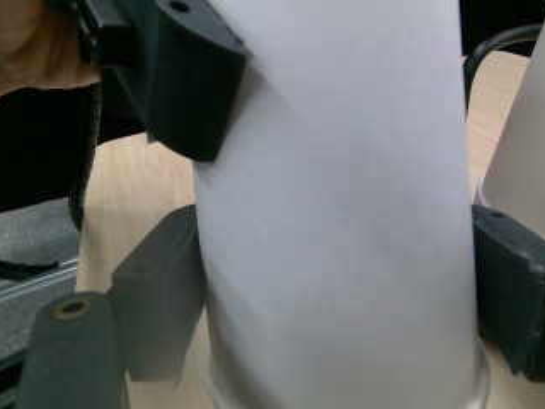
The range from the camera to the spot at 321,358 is 5.8 centimetres.
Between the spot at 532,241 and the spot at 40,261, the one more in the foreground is the spot at 532,241.
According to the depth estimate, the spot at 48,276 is 125.5 centimetres from the camera.
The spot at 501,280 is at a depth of 6.4 centimetres.
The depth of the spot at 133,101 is 6.9 centimetres.
